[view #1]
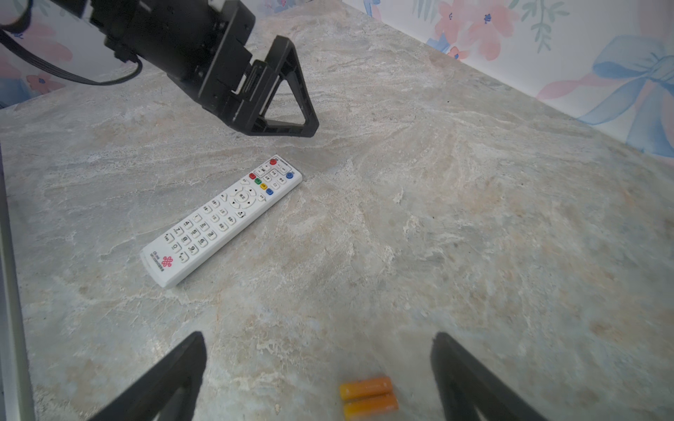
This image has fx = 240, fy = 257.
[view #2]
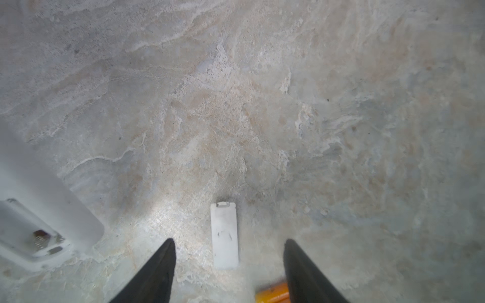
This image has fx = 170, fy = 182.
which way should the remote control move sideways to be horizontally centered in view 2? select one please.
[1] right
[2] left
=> 1
